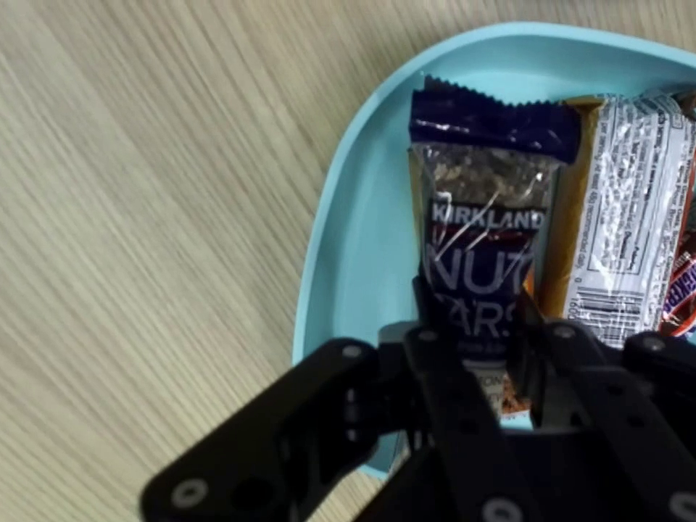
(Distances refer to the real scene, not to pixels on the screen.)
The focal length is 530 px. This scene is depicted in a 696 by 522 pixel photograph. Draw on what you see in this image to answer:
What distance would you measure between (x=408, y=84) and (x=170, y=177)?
0.09 m

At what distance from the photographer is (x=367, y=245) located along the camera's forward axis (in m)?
0.21

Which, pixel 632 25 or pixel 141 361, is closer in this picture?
pixel 632 25

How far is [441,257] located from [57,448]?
0.653ft

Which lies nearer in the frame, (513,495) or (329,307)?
(513,495)

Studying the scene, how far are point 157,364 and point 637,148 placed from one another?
20.1 centimetres

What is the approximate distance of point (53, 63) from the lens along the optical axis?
17.6 cm

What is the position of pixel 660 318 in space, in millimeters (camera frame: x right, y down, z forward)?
(113, 21, 186)

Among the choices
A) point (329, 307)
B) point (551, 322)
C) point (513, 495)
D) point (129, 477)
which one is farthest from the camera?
point (129, 477)

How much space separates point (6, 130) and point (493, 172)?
0.16m

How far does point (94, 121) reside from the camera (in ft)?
0.60

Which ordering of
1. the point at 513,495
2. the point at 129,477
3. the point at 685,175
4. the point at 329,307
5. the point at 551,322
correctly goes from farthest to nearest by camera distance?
the point at 129,477 > the point at 329,307 > the point at 685,175 > the point at 551,322 > the point at 513,495

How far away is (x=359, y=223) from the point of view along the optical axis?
20.5cm

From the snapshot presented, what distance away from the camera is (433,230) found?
14.2 cm

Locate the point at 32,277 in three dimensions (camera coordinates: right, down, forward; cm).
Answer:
(-11.9, 0.6, 20.6)

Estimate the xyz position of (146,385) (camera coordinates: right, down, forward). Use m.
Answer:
(-0.085, 0.053, 0.230)

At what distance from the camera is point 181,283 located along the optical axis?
0.21m

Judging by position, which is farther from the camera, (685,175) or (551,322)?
(685,175)

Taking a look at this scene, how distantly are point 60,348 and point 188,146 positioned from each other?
10.1cm

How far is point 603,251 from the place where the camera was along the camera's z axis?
7.09 inches

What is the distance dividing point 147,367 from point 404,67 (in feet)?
0.52

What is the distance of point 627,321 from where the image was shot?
186mm

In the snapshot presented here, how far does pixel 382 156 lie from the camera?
0.20 metres
